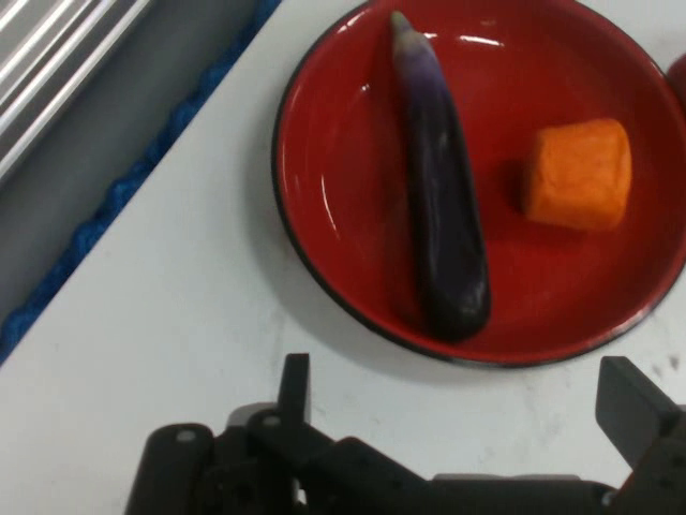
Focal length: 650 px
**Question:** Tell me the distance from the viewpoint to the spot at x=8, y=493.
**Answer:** approx. 34.2 centimetres

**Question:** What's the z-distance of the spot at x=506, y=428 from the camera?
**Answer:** approx. 35.5 centimetres

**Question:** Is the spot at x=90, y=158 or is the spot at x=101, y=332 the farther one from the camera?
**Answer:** the spot at x=90, y=158

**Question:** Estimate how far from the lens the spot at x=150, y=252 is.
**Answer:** approx. 38.5 centimetres

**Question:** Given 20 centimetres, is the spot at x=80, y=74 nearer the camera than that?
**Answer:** no

